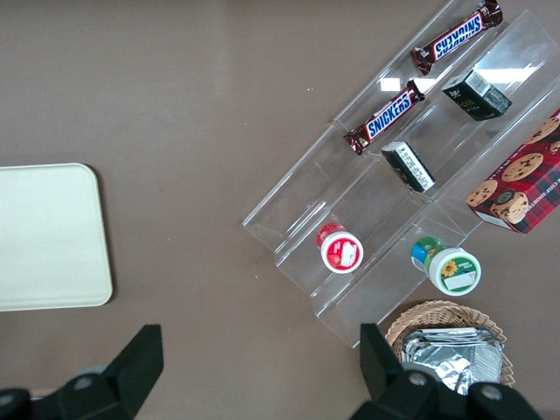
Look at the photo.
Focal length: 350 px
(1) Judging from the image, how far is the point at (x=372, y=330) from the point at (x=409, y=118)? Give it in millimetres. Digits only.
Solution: 493
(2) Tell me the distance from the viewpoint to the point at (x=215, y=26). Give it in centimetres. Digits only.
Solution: 55.3
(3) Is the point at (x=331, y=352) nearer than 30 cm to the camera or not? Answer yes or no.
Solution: no
